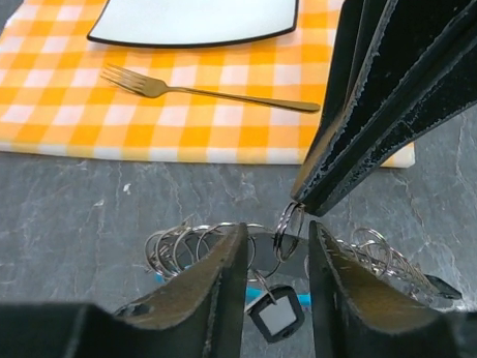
Relative to the glossy brass-toned metal fork seen at (184, 90), is the gripper positioned on the left or the right in this image?
Right.
Relative to the gripper, is the woven cloth seen at (39, 88) on the right or the left in this photo?
Left.
